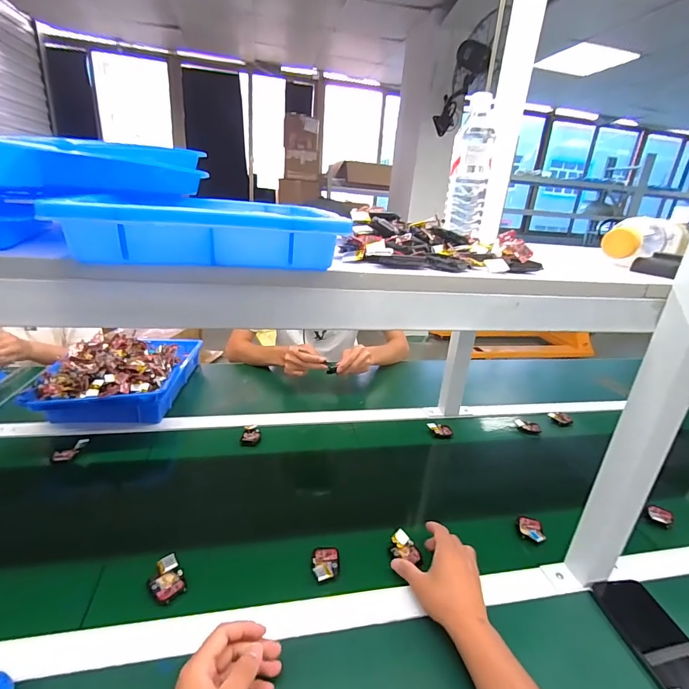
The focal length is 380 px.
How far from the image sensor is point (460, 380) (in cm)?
86.6

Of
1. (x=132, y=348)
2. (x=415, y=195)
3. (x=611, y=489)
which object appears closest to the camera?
(x=611, y=489)

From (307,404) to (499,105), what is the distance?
2.537 feet

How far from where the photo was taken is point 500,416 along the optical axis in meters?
0.904

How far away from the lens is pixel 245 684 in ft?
1.114

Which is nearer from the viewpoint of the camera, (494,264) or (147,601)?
(494,264)

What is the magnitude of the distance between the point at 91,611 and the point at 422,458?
29.44 inches

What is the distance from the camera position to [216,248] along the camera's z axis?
29.4 cm

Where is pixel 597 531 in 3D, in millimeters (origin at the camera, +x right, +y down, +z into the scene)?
(335, 248, 504)

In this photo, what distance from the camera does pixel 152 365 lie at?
0.769 m

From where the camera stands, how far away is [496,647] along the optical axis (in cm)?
39.3

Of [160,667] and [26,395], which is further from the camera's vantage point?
[26,395]

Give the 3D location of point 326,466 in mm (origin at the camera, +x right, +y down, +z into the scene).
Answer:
(-54, 360, 1120)

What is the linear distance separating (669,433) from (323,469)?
0.853 meters

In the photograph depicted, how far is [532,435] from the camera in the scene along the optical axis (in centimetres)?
86.3

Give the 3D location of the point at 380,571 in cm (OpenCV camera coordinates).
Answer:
(4.9, 31.0, 52.0)

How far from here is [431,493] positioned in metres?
1.002

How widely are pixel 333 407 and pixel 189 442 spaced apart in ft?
1.180

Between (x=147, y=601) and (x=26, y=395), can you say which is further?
(x=26, y=395)

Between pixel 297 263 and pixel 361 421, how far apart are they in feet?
1.929

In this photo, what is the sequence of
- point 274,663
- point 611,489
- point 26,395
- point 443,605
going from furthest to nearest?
1. point 26,395
2. point 611,489
3. point 443,605
4. point 274,663

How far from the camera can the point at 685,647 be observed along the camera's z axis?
445mm

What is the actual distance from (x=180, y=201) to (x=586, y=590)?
747mm
